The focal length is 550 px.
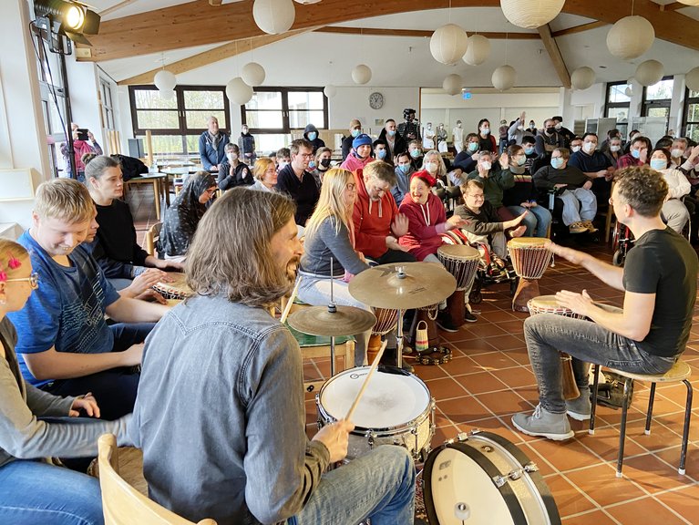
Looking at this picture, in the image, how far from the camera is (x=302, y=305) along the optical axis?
3271mm

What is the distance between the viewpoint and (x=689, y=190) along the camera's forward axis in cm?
610

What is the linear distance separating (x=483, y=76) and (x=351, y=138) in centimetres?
648

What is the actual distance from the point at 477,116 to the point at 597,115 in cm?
330

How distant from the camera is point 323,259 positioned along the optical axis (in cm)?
330

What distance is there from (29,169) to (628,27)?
16.3 ft

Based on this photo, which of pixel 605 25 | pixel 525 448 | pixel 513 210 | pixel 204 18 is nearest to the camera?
pixel 525 448

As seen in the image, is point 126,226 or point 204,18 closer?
point 126,226

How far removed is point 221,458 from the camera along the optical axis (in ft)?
3.69

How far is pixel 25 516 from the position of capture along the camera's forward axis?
4.48 feet

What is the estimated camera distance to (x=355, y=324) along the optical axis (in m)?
2.25

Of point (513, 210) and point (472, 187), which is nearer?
point (472, 187)

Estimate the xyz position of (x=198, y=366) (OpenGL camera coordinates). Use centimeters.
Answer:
(-31, -21, -111)

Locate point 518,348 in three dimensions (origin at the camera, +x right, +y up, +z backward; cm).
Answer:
(117, -60, -380)

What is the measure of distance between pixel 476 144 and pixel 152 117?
343 inches

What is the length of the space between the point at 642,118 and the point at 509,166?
8219mm

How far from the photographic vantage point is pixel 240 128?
523 inches

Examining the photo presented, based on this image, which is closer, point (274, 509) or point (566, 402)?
point (274, 509)

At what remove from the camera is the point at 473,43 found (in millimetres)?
6414

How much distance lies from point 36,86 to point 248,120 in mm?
9631

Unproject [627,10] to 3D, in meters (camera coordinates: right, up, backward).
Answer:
(4.13, 3.74, -8.16)

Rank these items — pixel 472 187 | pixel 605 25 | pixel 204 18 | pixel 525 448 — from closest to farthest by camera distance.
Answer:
pixel 525 448 → pixel 472 187 → pixel 204 18 → pixel 605 25

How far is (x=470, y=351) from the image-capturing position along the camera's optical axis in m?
3.75
